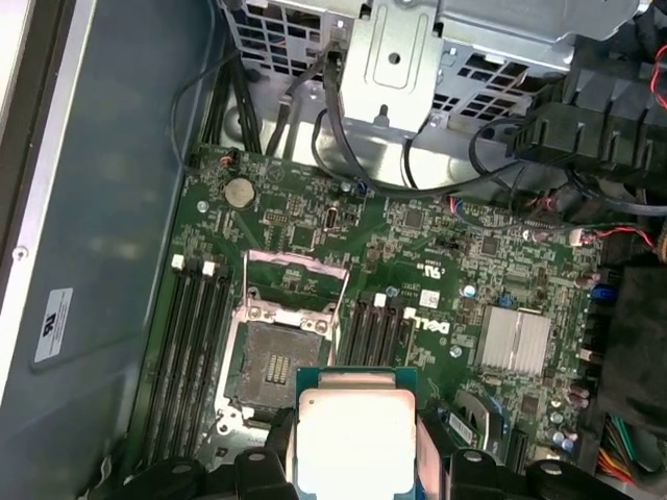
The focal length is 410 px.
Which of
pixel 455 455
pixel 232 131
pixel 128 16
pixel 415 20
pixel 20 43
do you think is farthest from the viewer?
pixel 232 131

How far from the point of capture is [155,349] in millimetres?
283

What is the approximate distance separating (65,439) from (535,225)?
1.033 ft

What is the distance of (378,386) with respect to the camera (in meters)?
0.153

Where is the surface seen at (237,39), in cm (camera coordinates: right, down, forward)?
(-6.1, -13.9, 26.2)

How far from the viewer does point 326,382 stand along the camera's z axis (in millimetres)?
153

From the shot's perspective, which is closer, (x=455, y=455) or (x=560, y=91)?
(x=455, y=455)

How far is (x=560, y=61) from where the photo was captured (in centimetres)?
22.0

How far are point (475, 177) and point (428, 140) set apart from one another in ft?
0.149

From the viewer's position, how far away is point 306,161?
0.305 meters

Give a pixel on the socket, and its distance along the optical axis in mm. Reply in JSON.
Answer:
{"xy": [279, 359], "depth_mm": 285}

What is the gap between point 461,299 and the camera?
295 mm

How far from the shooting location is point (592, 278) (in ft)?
0.950

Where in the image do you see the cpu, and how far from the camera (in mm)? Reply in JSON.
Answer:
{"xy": [354, 439], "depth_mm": 150}

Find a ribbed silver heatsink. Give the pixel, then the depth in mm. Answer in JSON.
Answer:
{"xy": [513, 338], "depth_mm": 284}

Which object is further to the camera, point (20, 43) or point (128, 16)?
point (128, 16)

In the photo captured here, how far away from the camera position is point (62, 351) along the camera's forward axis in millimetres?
184

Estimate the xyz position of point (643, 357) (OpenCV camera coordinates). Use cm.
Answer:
(18.5, 6.1, 24.3)

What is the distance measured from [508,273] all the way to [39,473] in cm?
29.7

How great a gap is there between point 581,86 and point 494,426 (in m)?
0.191
